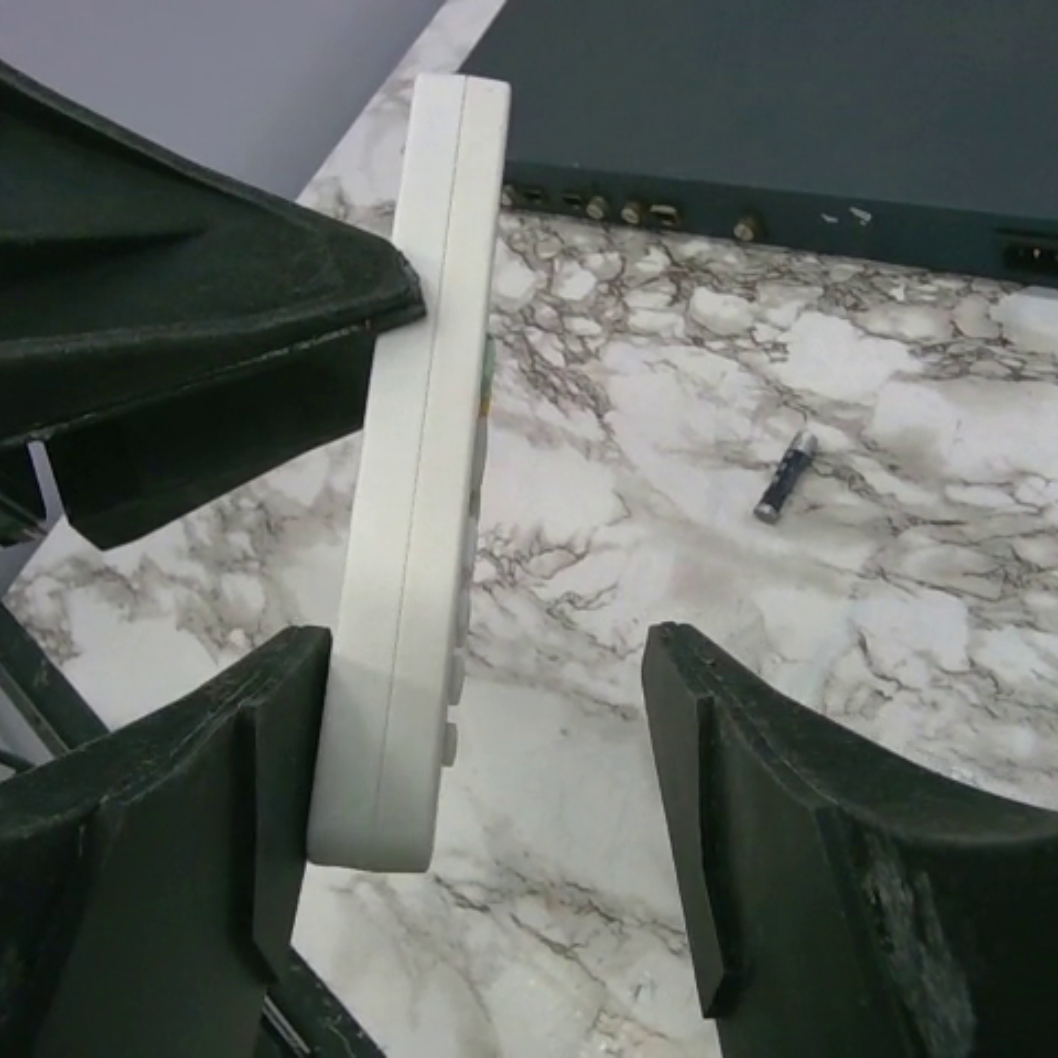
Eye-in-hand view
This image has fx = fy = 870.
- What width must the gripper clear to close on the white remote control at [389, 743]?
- About 0.8 inches.
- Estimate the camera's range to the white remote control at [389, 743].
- About 5.1 inches.
